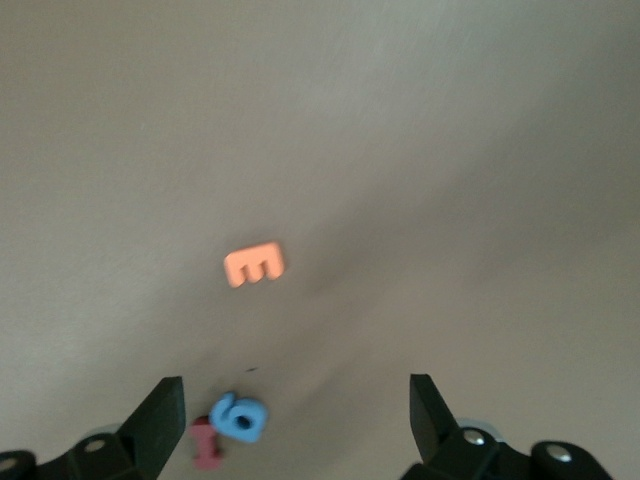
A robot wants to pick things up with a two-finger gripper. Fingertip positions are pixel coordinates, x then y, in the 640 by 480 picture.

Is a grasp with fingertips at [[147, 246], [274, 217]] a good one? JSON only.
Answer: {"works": false, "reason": "misses"}

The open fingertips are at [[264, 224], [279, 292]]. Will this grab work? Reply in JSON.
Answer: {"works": true}

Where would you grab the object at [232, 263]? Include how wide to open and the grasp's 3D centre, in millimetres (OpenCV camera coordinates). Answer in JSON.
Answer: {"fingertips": [[248, 228], [262, 295]], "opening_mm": 42, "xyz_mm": [-40, 12, 234]}

